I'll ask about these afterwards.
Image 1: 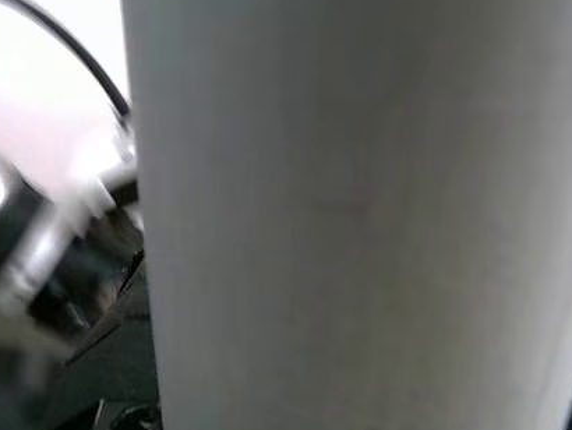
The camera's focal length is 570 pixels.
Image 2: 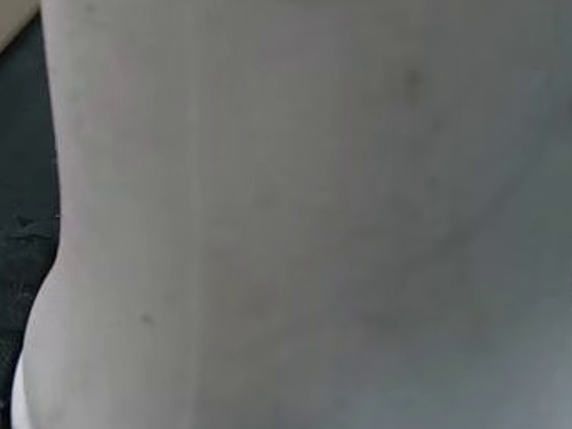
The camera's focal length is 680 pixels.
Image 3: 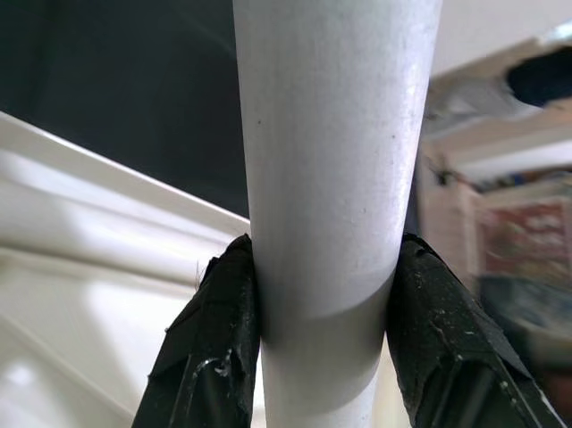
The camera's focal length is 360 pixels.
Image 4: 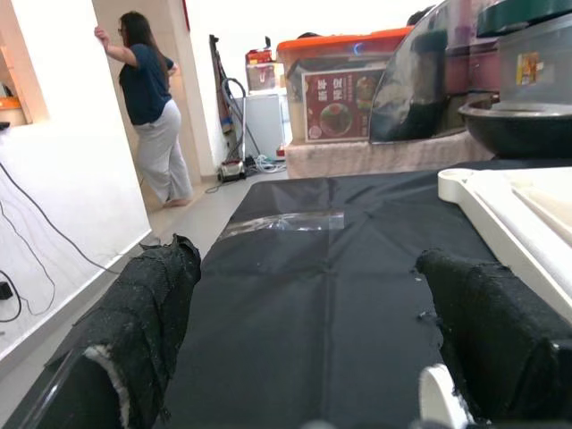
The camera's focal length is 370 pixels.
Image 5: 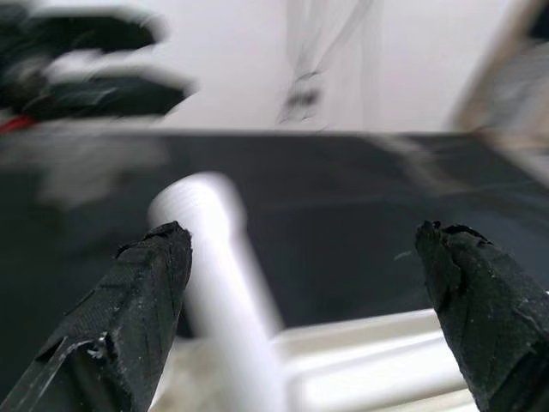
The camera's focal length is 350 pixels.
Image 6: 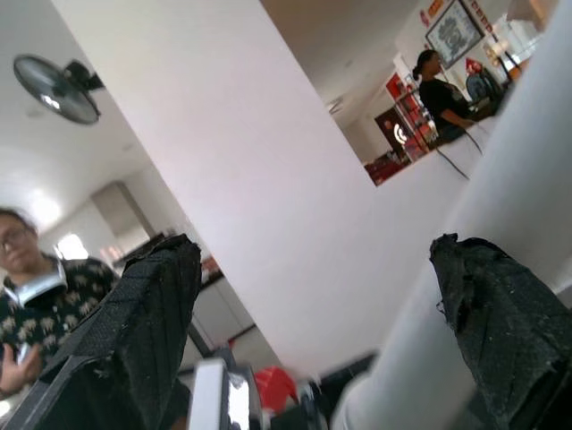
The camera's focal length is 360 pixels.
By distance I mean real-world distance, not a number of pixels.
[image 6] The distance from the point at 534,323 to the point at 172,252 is 7.8 cm.
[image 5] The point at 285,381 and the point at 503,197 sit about 42.6 cm from each other.
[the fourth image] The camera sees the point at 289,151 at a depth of 102.3 cm.
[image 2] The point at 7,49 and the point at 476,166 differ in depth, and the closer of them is the point at 476,166.
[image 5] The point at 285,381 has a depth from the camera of 19.5 cm.
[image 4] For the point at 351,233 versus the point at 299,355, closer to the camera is the point at 299,355.
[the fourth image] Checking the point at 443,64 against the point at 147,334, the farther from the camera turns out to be the point at 443,64.
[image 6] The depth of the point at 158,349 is 7.3 cm.
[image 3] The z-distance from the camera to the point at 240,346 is 6.4 cm.
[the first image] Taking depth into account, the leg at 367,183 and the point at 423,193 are 0.5 cm apart.
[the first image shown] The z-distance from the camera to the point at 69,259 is 24.4 cm.
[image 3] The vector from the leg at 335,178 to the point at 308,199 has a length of 0.6 cm.
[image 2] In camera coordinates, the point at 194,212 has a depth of 5.3 cm.
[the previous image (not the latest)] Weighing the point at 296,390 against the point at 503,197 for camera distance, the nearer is the point at 296,390.
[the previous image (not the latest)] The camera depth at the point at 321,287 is 28.7 cm.
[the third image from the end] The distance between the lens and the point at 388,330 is 27.4 cm.
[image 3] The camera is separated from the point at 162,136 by 23.7 cm.
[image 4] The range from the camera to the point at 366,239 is 42.2 cm.
